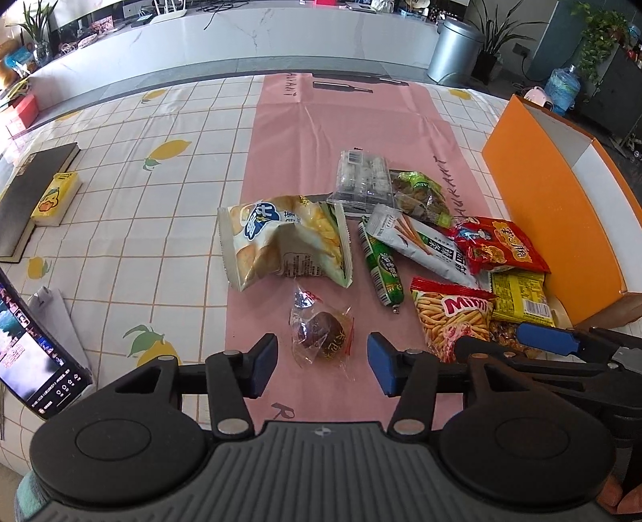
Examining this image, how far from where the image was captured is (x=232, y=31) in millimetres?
1117

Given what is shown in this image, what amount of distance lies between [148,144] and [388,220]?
0.324 meters

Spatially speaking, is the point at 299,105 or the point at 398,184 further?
the point at 299,105

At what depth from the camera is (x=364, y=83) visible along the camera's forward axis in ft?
1.444

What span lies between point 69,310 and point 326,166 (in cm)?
31.7

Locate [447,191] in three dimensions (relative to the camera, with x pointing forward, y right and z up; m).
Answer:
(0.330, 0.149, 0.093)

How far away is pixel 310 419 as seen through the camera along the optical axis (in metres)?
0.202

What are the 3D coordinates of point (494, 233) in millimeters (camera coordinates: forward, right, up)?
(273, 177, 36)

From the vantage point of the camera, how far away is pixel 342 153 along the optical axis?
0.317 m

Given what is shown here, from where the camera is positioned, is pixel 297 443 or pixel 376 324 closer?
pixel 297 443

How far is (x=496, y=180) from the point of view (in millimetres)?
354

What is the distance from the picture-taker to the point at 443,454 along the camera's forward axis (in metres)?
0.049

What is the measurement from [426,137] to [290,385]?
0.364 m

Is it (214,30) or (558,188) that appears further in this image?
(214,30)

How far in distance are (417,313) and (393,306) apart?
0.084 feet

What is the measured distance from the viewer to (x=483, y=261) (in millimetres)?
243

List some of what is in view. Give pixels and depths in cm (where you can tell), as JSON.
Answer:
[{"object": "green-wrapped pack", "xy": [421, 192], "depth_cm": 28.0}, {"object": "dark book", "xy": [29, 200]}, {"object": "yellow tissue pack", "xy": [57, 197]}, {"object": "green sausage", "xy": [378, 264], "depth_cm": 24.9}, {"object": "lit screen", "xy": [36, 361]}, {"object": "white stick pack", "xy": [417, 241], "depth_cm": 26.4}]

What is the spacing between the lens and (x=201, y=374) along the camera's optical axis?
90 mm
